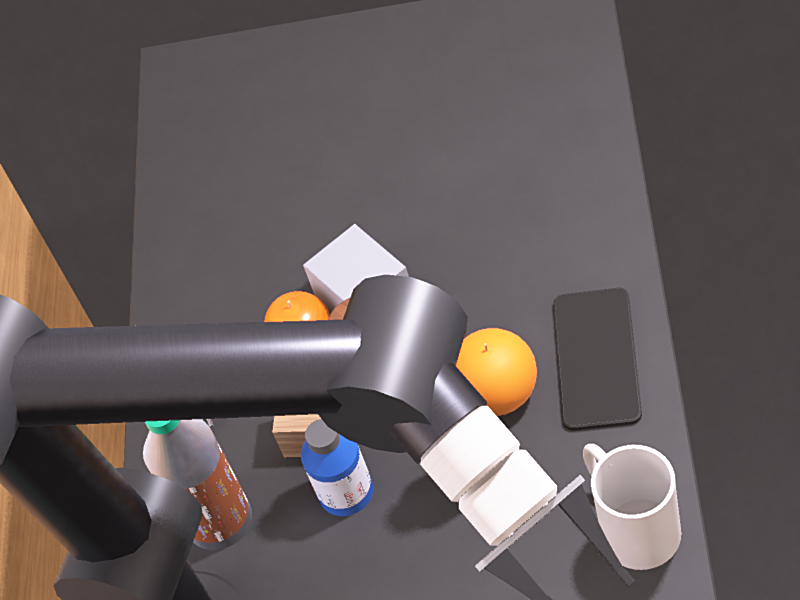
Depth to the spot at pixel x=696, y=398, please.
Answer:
2.64 m
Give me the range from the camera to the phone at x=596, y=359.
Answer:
1.76 m
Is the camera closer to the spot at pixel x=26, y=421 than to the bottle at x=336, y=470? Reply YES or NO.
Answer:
YES
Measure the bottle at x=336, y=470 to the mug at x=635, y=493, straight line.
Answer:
0.27 m
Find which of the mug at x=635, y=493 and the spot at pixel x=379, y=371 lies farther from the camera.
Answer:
the mug at x=635, y=493
